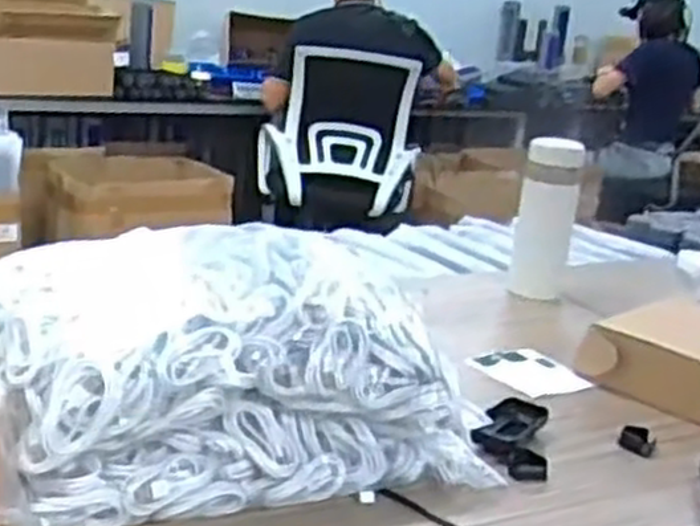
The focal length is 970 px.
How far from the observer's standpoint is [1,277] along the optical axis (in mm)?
942

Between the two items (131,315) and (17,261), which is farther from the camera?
(17,261)

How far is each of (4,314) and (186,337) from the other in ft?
0.647

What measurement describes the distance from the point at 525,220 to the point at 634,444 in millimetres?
701

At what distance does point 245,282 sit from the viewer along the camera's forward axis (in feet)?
3.007

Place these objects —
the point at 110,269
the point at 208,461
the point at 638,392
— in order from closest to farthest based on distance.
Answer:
the point at 208,461 → the point at 110,269 → the point at 638,392

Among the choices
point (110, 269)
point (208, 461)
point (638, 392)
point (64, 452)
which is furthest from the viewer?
point (638, 392)

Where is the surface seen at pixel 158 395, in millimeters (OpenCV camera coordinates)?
(-155, 107, 778)

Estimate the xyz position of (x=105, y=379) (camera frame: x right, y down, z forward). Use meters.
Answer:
(-0.192, 0.092, 0.752)

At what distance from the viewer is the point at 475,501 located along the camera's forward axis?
3.229 ft

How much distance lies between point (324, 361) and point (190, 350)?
138 millimetres

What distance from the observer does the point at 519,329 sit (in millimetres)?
1678

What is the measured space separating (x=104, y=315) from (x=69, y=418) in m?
0.106

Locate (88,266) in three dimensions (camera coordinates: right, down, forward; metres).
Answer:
(-0.257, 0.004, 0.938)

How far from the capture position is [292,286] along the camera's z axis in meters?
0.909

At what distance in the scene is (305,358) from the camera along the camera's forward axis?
86.3 centimetres

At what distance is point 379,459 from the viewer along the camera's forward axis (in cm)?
92.3

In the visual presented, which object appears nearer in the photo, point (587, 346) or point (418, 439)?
point (418, 439)

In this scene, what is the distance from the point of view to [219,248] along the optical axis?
0.998 meters

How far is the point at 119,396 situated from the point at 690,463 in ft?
2.151

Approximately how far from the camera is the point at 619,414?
1.185m

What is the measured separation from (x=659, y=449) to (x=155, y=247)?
0.607 metres

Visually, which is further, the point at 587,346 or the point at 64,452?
the point at 587,346
